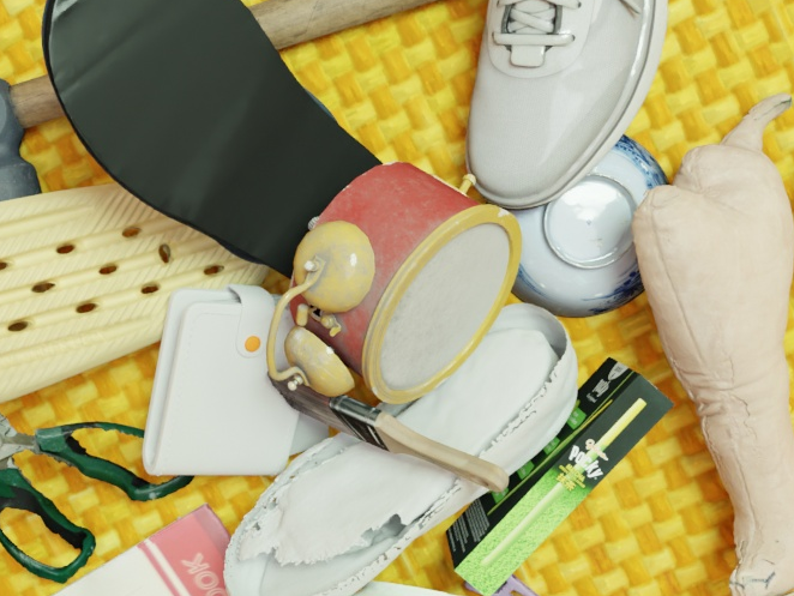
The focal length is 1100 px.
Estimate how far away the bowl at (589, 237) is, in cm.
63.6
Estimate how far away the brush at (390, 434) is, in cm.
60.4
